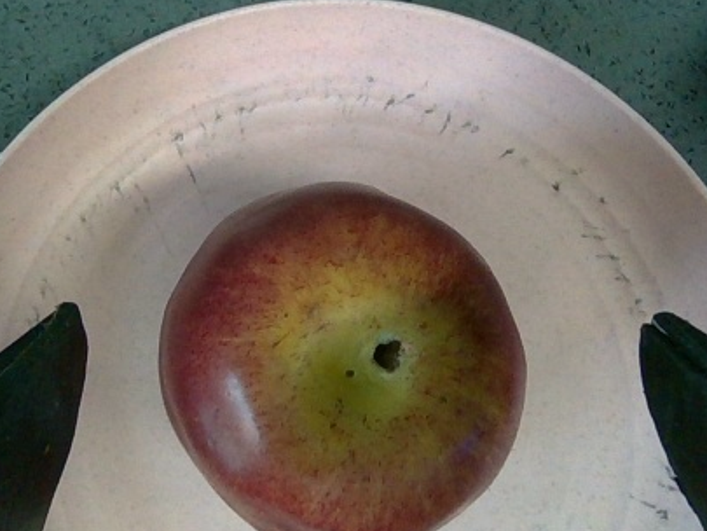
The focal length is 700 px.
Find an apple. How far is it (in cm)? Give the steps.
Position in the image: (344, 360)
Opposite edges: (232, 214), (452, 516)
Apparent size = sqrt((452 - 232)**2 + (516 - 214)**2) = 374 px
Real size ~ 7.1 cm
Distance = focal length * real size / apparent size = 700 * 7.1 / 374 = 13.3 cm
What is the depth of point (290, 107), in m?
0.217
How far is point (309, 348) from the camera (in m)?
0.123
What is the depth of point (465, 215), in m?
0.210
